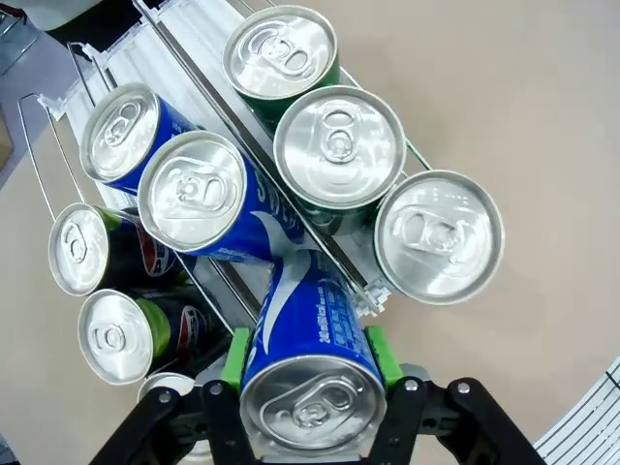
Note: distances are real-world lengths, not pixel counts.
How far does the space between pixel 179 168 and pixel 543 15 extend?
0.395 m

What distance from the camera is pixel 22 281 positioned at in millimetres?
310

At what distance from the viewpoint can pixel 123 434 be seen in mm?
80

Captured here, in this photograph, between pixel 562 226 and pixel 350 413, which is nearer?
pixel 350 413

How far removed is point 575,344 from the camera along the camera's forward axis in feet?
0.813

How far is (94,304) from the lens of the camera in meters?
0.160

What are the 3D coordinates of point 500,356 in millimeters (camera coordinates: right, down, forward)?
(162, 104, 256)

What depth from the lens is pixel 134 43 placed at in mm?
299

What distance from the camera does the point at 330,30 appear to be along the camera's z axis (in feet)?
0.449

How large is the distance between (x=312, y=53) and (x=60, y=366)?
39.6 cm

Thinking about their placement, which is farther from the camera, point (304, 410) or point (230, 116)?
point (230, 116)

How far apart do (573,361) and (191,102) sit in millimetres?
430

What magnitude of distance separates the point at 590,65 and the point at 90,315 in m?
0.487

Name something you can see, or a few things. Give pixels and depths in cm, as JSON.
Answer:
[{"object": "blue-and-white can", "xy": [312, 363], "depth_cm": 9.8}, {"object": "dispenser", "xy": [185, 44], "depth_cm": 29.3}]

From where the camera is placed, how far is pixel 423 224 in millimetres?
129

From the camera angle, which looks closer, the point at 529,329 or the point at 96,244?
the point at 96,244

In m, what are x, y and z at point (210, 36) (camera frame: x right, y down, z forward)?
(-0.097, -0.193, 0.290)

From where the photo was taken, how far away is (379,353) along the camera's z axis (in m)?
0.124
